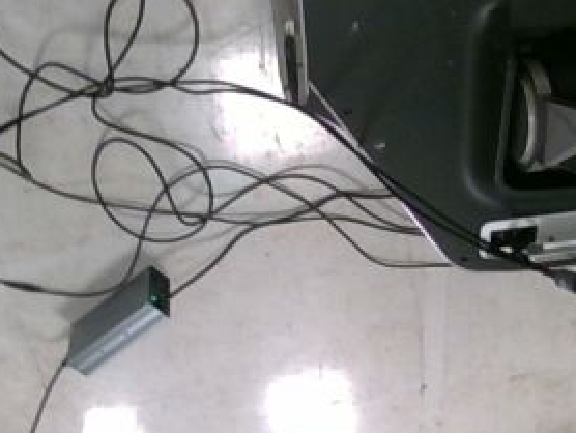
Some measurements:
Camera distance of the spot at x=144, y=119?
Depth: 124.7cm.

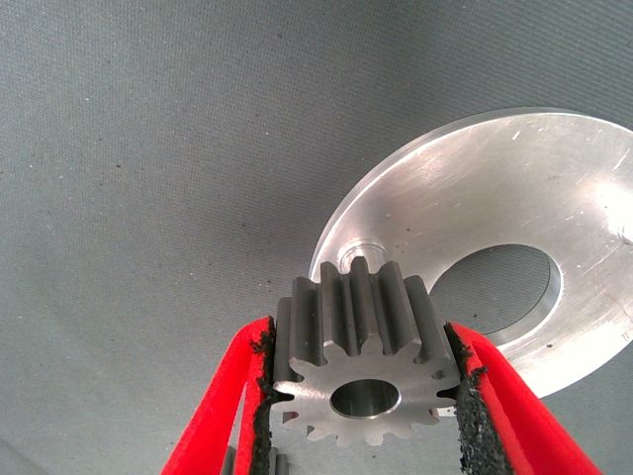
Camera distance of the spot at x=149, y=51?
Depth: 10.1cm.

